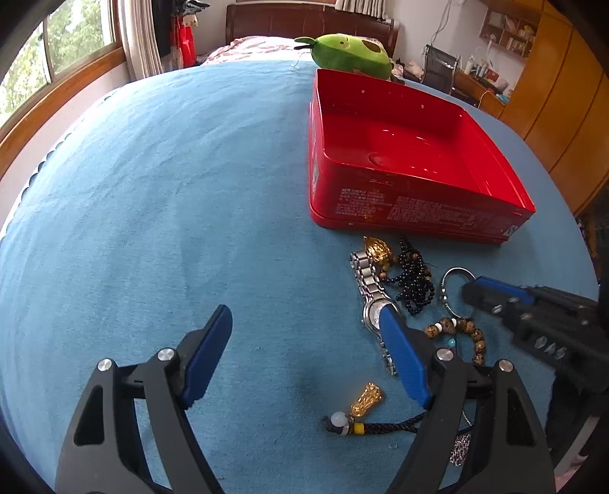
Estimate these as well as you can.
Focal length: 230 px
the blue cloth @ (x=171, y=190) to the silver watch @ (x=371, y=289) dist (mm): 208
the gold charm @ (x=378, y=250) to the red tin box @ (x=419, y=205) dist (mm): 50
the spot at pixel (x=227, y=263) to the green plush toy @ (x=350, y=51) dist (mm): 478
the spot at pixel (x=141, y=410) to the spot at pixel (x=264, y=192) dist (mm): 214
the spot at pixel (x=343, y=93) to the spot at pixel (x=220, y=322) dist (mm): 333
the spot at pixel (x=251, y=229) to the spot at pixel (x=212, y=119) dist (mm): 208
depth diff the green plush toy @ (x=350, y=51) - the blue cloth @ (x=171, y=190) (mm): 142
